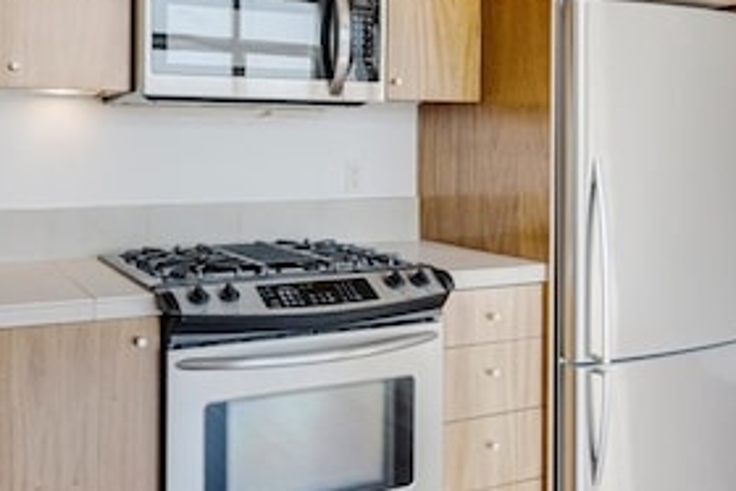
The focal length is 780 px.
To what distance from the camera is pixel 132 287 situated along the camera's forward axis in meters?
1.97

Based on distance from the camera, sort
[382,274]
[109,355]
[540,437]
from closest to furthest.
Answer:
[109,355] < [382,274] < [540,437]

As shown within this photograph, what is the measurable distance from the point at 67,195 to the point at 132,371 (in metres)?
0.75

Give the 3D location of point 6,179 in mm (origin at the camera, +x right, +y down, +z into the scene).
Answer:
(-1113, -199, 2267)

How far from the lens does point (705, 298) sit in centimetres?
279

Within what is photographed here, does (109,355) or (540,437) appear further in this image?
(540,437)

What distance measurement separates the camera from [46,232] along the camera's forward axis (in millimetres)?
2321

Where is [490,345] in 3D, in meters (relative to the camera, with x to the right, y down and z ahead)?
(0.35, 0.28, 2.50)

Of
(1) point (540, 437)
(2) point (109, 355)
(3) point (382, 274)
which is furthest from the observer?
(1) point (540, 437)

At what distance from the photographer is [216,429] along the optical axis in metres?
2.00

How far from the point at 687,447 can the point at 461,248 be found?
916 millimetres

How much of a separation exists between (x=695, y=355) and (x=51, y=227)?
2.09 m

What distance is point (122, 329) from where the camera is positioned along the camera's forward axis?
74.2 inches

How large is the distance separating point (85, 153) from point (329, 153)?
919mm

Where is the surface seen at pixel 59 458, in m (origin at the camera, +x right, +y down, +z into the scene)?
(-0.74, 0.50, 1.86)

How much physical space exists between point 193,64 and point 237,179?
0.64 metres

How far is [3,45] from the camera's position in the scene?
190cm

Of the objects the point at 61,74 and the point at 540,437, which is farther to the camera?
the point at 540,437

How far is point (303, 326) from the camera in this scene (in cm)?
205

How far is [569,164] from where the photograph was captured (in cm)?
249

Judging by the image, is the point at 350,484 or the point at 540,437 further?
the point at 540,437

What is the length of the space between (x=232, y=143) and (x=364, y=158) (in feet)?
1.80

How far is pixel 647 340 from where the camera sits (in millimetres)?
2655
